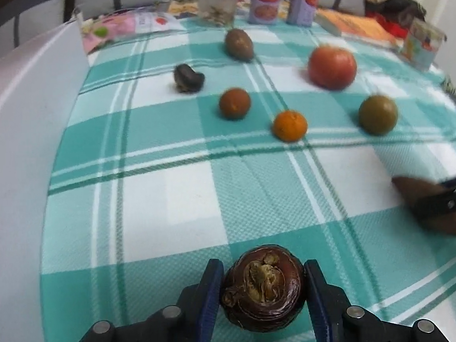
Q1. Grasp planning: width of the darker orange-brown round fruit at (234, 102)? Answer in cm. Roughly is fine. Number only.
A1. 3

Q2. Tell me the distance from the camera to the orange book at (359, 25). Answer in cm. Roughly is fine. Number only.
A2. 48

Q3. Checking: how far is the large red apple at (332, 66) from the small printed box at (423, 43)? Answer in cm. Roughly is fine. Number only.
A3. 39

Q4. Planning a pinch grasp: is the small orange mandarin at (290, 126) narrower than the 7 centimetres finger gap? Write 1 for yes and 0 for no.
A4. 1

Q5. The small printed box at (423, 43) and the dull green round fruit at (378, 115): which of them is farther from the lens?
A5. small printed box

